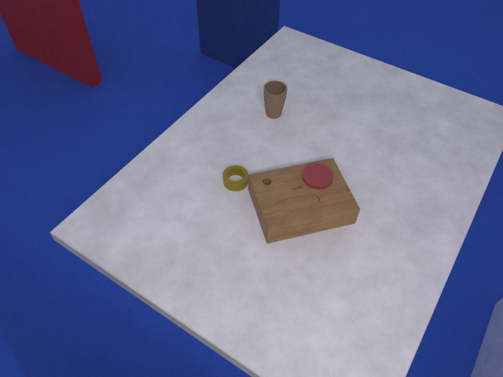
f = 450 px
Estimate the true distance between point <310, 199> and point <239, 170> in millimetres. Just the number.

152

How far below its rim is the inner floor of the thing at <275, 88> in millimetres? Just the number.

64

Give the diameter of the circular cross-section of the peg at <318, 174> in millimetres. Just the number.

54

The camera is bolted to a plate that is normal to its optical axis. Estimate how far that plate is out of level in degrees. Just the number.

39

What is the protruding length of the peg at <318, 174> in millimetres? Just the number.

8

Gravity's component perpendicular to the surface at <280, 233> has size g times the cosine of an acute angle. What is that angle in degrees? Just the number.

90

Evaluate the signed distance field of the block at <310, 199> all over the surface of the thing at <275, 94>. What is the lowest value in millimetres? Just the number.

163

